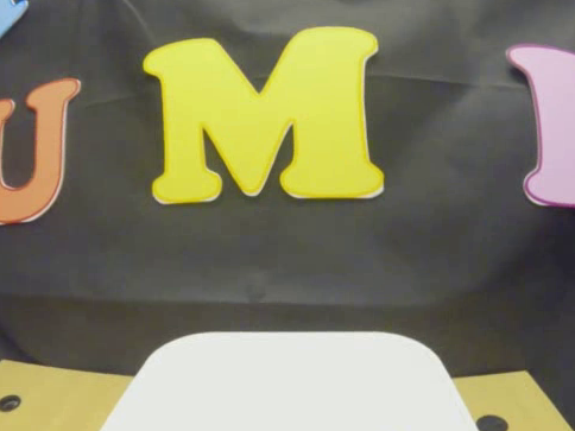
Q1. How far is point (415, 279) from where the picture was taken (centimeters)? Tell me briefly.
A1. 54.5 centimetres.

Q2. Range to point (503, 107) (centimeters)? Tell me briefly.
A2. 47.8 centimetres, roughly.

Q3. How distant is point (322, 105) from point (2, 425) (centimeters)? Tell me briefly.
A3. 80.2 centimetres

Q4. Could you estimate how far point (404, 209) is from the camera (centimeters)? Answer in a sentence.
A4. It's 53.5 centimetres away.

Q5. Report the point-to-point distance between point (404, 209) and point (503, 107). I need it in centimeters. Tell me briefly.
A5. 24.2 centimetres or so.

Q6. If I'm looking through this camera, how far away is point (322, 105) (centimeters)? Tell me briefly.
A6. About 52.4 centimetres from the camera.

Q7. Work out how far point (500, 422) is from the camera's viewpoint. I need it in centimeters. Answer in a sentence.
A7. It's about 43.6 centimetres away.

